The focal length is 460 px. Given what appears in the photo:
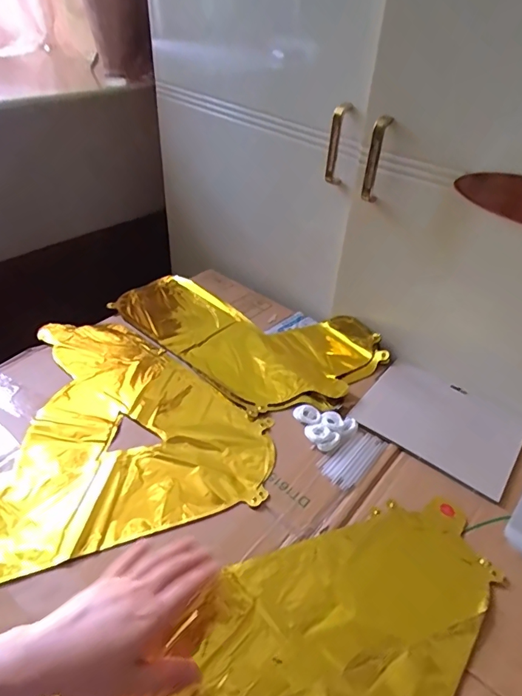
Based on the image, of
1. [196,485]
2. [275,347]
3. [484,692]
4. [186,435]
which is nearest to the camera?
[484,692]

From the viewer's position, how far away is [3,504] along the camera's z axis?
0.49 m

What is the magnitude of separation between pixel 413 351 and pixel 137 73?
37.34 inches

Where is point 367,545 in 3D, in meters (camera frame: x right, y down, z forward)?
(0.108, 0.200, 0.462)

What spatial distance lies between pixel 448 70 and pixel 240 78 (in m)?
0.81

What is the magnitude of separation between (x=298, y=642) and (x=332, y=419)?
25.8 cm

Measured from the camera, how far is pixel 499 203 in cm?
51.8

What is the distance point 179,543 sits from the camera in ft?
1.37

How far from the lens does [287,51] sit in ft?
4.22

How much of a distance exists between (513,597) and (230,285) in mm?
605

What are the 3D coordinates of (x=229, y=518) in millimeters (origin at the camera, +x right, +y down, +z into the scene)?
(-33, 180, 481)

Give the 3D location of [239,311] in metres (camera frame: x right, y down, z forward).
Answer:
(-0.037, -0.064, 0.792)

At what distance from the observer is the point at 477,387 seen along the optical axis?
0.65 metres

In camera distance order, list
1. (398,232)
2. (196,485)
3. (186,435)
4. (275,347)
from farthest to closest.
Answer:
(275,347), (398,232), (186,435), (196,485)

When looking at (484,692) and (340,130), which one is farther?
(340,130)

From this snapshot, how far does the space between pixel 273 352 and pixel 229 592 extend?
35.0 cm

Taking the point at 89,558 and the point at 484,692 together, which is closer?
the point at 484,692

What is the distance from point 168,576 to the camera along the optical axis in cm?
37.2

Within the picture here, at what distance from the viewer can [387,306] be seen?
669 millimetres

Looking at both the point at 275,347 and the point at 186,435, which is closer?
the point at 186,435

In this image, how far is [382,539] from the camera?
0.47 metres

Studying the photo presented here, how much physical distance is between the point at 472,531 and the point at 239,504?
25.0cm

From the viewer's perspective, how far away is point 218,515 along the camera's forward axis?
0.48 metres
